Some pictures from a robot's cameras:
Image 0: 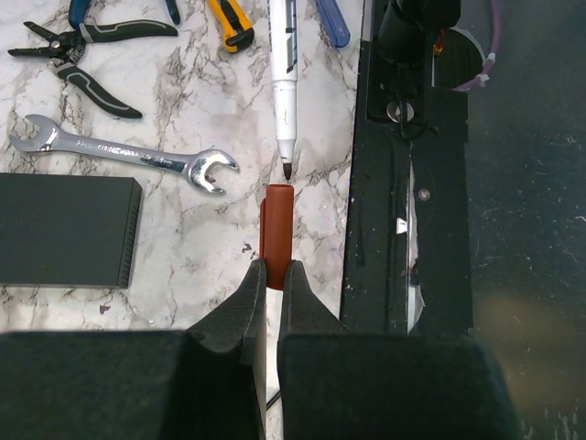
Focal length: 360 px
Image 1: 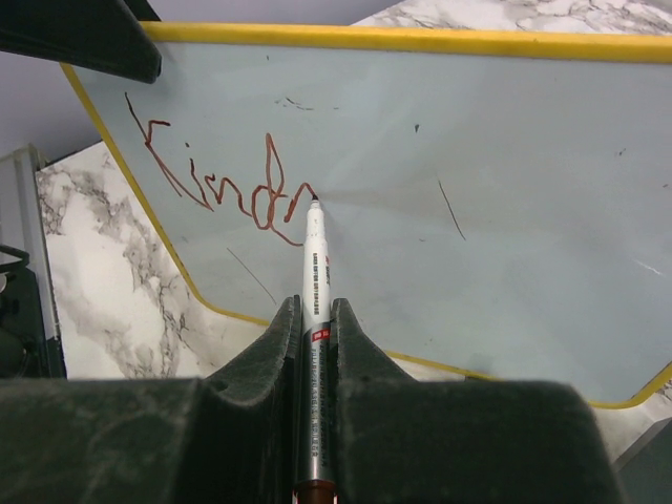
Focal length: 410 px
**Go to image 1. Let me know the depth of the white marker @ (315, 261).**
15.5 cm.

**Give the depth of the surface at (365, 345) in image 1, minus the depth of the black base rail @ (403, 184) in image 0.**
-27.3 cm.

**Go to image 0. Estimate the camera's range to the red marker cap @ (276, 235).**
13.9 cm.

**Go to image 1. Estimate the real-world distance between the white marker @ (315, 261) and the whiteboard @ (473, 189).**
7.0 cm.

